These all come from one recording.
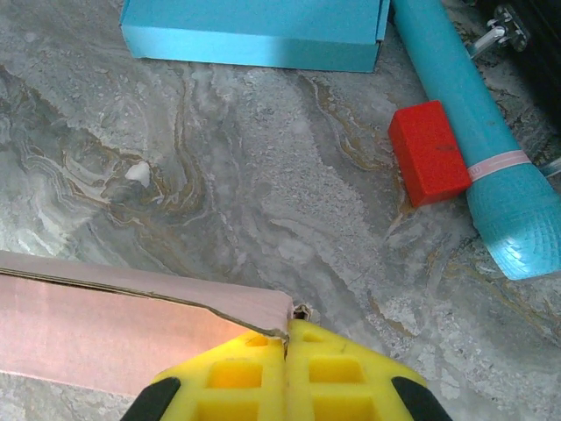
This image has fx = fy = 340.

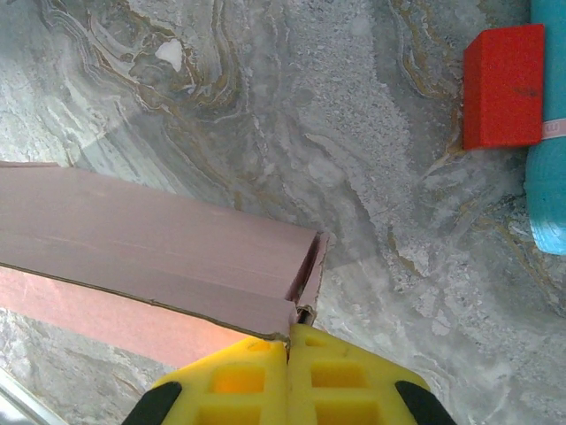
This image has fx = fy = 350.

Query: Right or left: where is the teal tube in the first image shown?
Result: right
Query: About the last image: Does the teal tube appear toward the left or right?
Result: right
